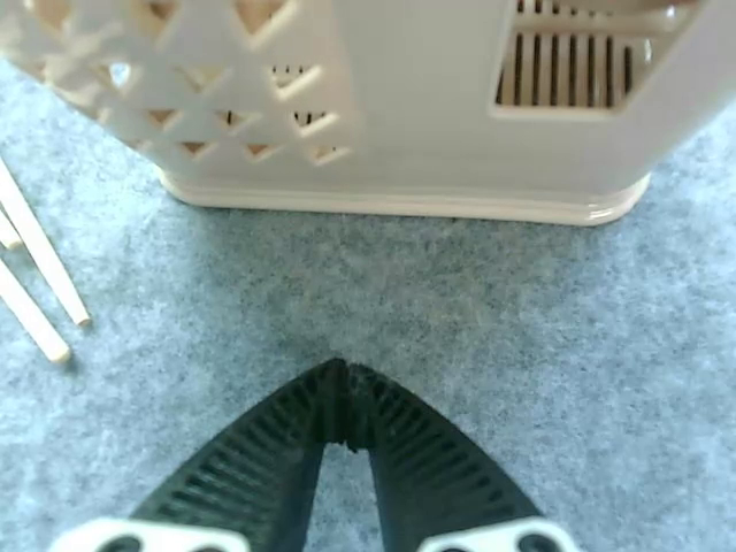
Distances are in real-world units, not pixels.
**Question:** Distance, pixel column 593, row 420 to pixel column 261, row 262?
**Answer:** approximately 0.101 meters

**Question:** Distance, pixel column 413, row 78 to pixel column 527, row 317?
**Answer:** approximately 0.079 meters

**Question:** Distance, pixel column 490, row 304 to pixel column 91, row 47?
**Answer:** approximately 0.107 meters

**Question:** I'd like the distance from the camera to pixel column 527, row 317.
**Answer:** approximately 0.141 meters

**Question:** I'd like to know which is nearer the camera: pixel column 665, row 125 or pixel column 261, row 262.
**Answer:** pixel column 665, row 125

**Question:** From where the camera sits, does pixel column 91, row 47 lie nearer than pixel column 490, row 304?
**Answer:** yes

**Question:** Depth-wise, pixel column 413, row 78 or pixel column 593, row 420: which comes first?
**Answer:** pixel column 413, row 78

